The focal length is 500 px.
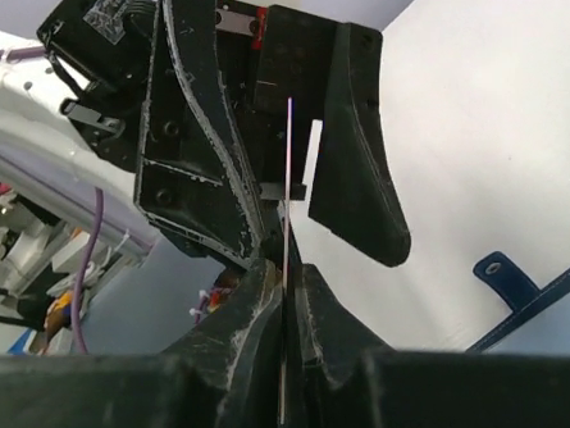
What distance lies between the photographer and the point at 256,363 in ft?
0.238

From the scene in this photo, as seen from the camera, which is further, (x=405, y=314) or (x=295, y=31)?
(x=405, y=314)

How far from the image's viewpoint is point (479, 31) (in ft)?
1.689

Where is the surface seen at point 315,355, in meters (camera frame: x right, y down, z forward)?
(0.005, 0.022, 0.077)

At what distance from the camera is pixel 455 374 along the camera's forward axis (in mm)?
33

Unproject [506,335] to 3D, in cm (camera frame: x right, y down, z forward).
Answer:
(13.4, 7.3, 30.1)

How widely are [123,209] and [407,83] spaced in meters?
0.479

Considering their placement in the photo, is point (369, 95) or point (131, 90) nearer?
point (369, 95)

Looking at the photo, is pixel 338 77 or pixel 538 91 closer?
pixel 338 77

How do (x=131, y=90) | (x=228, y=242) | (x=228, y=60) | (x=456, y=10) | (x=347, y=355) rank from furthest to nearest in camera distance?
(x=456, y=10), (x=131, y=90), (x=228, y=60), (x=228, y=242), (x=347, y=355)

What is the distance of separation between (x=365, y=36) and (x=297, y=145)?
6.4 centimetres

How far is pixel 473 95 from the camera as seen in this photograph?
1.524 feet

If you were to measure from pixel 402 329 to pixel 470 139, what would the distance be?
180 mm

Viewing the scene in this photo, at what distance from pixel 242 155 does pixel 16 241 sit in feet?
4.459

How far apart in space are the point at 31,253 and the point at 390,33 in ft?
3.559

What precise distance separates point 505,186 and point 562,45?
144mm

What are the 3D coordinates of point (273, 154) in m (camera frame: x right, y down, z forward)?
(-0.006, -0.030, 0.253)

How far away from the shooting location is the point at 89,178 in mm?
479

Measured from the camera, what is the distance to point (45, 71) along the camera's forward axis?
0.380 metres

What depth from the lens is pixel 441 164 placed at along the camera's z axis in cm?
44.2

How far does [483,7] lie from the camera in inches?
21.09

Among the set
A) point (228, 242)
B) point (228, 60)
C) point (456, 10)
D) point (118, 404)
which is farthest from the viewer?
point (456, 10)

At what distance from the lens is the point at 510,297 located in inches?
12.20
